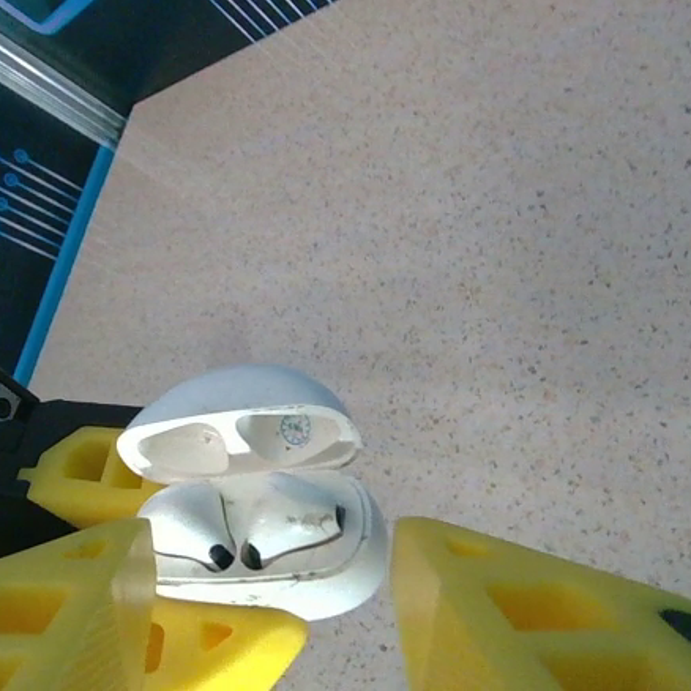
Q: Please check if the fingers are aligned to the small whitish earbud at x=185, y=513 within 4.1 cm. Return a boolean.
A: true
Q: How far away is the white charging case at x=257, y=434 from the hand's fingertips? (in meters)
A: 0.026 m
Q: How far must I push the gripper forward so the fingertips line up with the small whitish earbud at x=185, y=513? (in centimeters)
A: 1.5 cm
